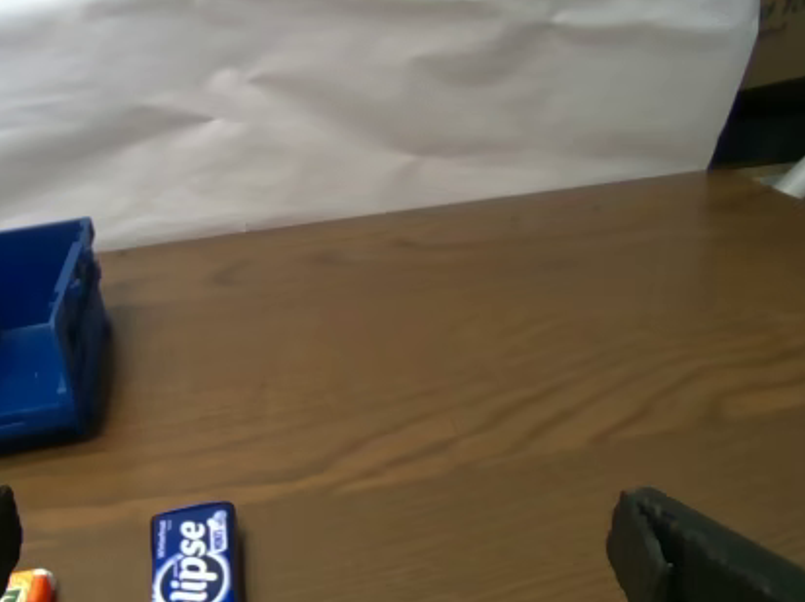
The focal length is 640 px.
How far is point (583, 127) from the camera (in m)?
0.629
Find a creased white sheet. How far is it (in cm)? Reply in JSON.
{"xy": [174, 84], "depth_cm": 53.6}
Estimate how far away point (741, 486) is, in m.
0.311
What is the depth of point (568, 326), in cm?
44.4
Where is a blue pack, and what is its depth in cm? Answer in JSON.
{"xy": [195, 562], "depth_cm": 27.0}
